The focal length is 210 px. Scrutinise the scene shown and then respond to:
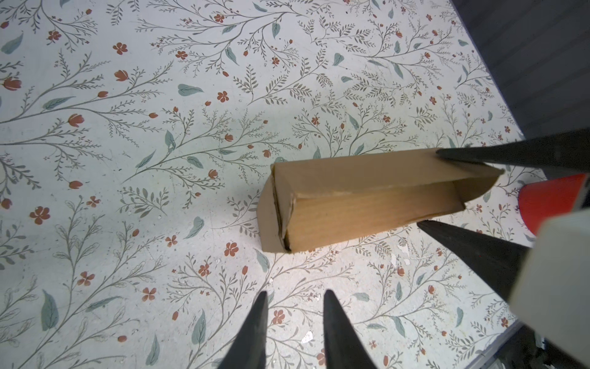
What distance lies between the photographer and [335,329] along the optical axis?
0.071m

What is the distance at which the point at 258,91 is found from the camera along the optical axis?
31.9cm

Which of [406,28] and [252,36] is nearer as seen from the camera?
[252,36]

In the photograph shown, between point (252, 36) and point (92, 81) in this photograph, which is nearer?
point (92, 81)

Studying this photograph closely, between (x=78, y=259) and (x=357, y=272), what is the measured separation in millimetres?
327

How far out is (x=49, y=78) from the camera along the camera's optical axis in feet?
0.817

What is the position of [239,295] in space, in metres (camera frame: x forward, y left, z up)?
(0.248, 0.066, -0.124)

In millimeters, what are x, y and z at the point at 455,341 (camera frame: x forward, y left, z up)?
(305, -236, -216)

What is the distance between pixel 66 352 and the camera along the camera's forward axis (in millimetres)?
199

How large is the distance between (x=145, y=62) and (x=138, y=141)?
0.360ft

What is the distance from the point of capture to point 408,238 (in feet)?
1.070

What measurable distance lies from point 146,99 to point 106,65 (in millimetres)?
65

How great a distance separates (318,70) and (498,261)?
33.8cm

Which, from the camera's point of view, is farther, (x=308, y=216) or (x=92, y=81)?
(x=92, y=81)

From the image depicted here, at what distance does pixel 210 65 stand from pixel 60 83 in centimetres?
17.5

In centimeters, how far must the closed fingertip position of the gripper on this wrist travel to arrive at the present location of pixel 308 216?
5.0

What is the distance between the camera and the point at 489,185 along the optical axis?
0.146m

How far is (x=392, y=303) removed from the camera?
0.294 meters

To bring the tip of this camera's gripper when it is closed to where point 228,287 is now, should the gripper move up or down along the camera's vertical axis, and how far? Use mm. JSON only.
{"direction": "down", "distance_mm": 64}

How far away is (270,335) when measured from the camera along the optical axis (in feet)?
0.807

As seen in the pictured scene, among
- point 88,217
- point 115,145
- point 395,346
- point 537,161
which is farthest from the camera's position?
point 395,346

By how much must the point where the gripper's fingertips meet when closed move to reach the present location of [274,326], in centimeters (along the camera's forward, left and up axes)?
(15.5, 2.4, -10.9)

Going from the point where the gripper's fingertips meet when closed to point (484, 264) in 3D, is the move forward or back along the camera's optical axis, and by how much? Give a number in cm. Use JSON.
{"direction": "forward", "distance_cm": 2.9}

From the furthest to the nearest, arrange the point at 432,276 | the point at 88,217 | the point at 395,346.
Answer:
the point at 432,276 → the point at 395,346 → the point at 88,217

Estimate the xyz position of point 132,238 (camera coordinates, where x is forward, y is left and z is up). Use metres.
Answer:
(0.234, 0.184, -0.057)

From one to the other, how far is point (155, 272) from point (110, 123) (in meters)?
0.179

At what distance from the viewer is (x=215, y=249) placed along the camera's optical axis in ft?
0.828
